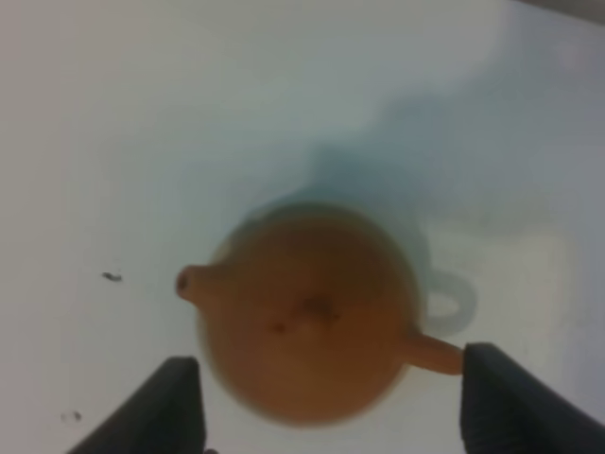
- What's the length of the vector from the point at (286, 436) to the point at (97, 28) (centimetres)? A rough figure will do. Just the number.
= 22
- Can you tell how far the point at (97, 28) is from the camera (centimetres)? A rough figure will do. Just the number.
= 29
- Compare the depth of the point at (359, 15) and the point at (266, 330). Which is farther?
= point at (359, 15)
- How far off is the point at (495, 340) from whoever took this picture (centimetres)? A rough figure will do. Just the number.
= 28
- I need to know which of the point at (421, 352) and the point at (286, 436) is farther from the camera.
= point at (286, 436)
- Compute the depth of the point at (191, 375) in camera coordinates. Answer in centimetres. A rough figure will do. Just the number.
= 11
